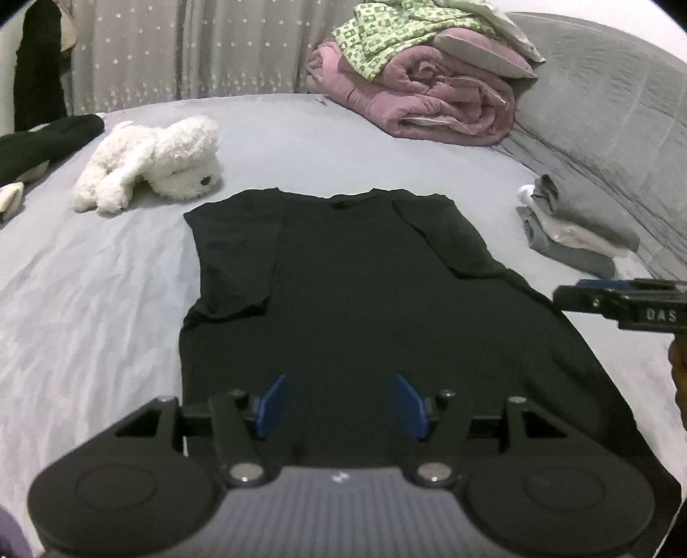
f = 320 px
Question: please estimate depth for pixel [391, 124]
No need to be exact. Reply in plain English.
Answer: The estimated depth of pixel [391, 124] from the camera is 32 in.

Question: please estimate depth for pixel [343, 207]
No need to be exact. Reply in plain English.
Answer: The estimated depth of pixel [343, 207] from the camera is 18 in.

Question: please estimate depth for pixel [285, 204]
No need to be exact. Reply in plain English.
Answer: The estimated depth of pixel [285, 204] from the camera is 17 in.

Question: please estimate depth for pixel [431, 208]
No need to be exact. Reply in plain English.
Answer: The estimated depth of pixel [431, 208] from the camera is 19 in.

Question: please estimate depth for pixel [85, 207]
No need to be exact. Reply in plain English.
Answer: The estimated depth of pixel [85, 207] from the camera is 15 in.

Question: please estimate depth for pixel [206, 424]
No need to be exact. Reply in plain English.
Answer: The estimated depth of pixel [206, 424] from the camera is 3 in.

